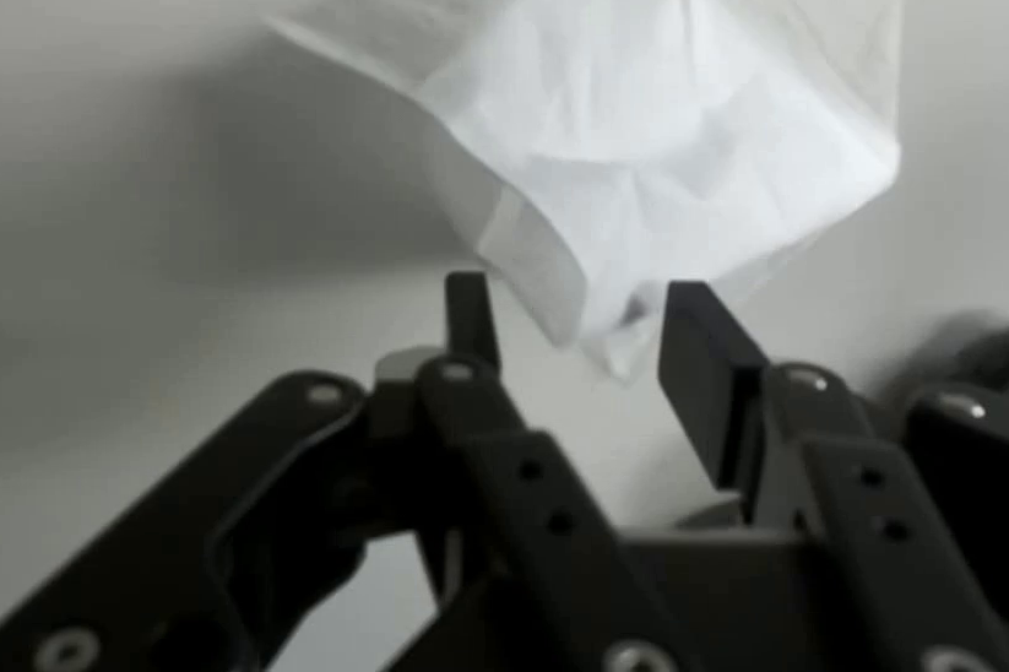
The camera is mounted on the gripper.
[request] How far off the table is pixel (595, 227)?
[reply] It's 9.1 centimeters up.
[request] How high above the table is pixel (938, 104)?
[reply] It's 0.0 centimeters up.
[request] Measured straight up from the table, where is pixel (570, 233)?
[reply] It's 9.3 centimeters up.
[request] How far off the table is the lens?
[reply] The camera is at 25.2 centimeters.
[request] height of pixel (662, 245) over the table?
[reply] It's 9.0 centimeters up.
